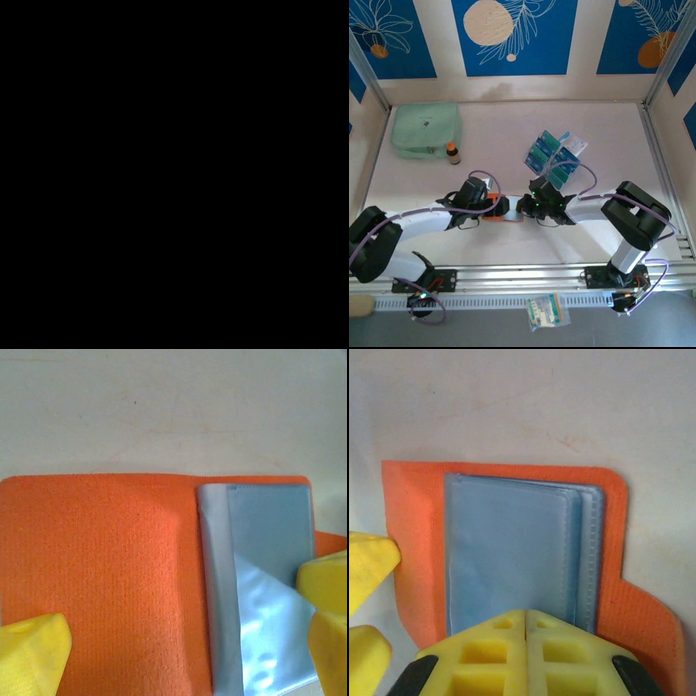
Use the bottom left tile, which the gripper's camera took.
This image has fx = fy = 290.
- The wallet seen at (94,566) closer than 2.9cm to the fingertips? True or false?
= false
